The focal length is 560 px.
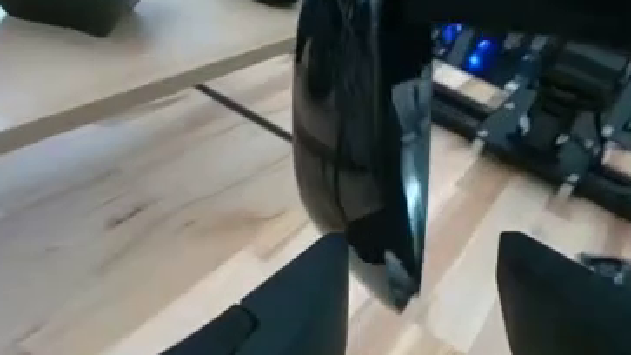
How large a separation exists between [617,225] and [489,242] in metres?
0.18

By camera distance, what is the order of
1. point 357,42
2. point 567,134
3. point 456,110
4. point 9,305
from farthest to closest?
point 456,110, point 567,134, point 9,305, point 357,42

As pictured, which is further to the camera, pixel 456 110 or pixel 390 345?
pixel 456 110

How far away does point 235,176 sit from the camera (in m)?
0.49

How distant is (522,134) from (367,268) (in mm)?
517

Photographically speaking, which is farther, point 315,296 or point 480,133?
point 480,133

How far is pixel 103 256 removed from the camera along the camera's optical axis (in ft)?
1.30

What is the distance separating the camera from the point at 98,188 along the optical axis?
0.45 m

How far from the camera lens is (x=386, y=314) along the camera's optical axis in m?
0.41

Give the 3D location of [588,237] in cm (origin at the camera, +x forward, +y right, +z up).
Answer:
(53.6, 27.2, -6.0)

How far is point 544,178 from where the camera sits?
1.963ft

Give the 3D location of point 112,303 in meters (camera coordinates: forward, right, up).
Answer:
(0.366, -0.125, -0.078)

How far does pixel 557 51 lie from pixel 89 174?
442mm

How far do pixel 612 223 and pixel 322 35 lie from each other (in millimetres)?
539

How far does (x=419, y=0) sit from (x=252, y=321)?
0.355 ft

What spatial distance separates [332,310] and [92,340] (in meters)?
0.30

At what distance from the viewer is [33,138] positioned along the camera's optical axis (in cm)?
25.6

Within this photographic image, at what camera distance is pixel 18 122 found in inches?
9.82

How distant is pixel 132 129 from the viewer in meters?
0.52

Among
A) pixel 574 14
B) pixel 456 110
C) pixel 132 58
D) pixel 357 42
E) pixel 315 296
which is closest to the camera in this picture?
pixel 315 296

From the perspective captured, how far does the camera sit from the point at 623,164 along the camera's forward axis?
2.151 ft

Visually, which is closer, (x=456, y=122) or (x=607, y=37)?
(x=607, y=37)

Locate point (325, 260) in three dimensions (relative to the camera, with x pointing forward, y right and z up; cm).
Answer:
(9.2, 0.2, -1.3)
